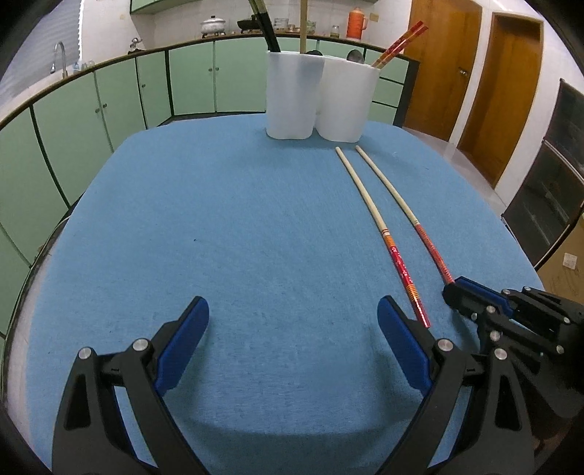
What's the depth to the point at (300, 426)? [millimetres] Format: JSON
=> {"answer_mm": 85}
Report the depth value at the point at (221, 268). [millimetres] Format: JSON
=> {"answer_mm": 146}
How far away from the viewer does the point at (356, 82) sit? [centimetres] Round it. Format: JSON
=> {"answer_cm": 23}
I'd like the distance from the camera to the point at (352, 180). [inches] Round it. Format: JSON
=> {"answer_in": 9}
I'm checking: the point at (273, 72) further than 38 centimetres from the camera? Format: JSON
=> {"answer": false}
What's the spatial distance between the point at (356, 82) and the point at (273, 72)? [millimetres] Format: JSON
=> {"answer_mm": 104}
